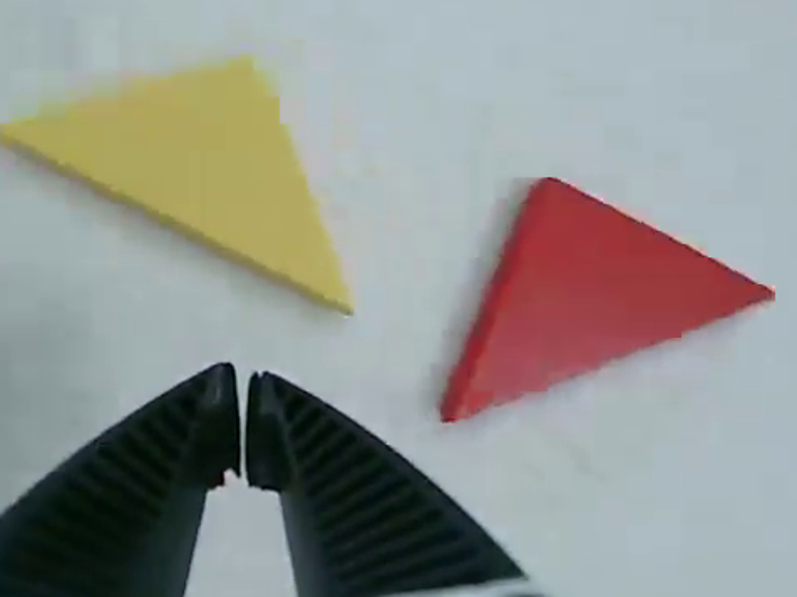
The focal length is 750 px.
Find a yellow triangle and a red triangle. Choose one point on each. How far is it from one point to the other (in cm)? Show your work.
Yellow triangle: at (186, 159), depth ≈ 18.5 cm
Red triangle: at (580, 295), depth ≈ 18.8 cm
Gap in the image plane ≈ 10.3 cm
Depth gap = 18.8 − 18.5 = 0.3 cm
Straight-line distance = √(gap in the image plane² + depth gap²) = √(10.3² + 0.3²) = 10.3 cm
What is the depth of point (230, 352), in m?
0.187
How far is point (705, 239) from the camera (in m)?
0.201
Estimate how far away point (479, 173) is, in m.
0.198
